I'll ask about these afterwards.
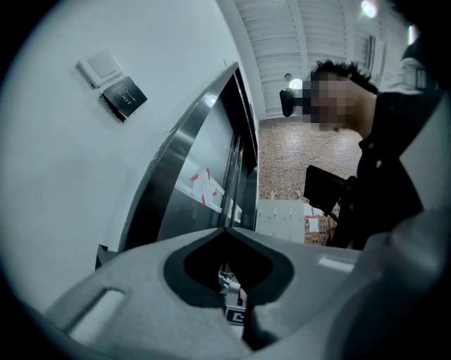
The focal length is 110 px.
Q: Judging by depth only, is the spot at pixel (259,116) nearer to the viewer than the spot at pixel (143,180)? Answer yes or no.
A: No
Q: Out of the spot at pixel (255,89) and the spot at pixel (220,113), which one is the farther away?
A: spot at pixel (255,89)
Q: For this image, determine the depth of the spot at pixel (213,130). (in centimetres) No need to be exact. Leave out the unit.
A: 98
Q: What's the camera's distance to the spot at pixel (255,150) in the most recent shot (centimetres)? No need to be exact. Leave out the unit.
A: 208
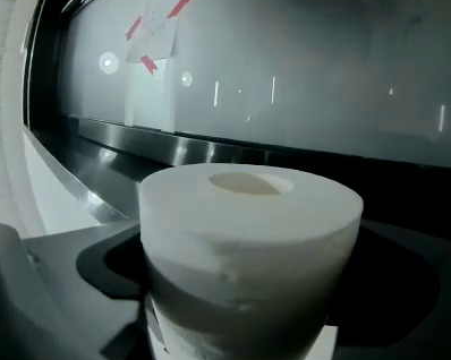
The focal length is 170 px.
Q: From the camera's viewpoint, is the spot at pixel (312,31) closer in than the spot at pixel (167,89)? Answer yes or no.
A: Yes
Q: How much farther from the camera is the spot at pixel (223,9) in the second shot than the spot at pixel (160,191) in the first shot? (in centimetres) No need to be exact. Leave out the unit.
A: 5
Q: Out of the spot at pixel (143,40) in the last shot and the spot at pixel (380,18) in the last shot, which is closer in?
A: spot at pixel (380,18) in the last shot
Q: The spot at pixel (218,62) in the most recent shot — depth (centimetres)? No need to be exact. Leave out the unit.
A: 34
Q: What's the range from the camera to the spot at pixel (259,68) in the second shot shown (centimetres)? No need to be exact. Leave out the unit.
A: 31
